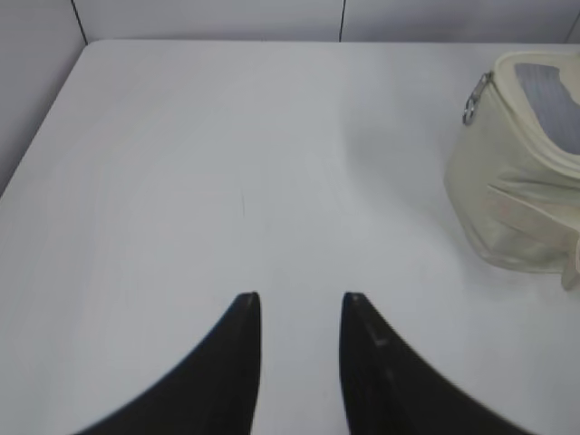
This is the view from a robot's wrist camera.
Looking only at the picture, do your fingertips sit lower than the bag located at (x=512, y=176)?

yes

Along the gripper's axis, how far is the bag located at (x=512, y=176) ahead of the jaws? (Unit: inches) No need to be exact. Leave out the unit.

10

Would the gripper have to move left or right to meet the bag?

right

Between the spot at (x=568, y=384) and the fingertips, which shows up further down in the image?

the spot at (x=568, y=384)

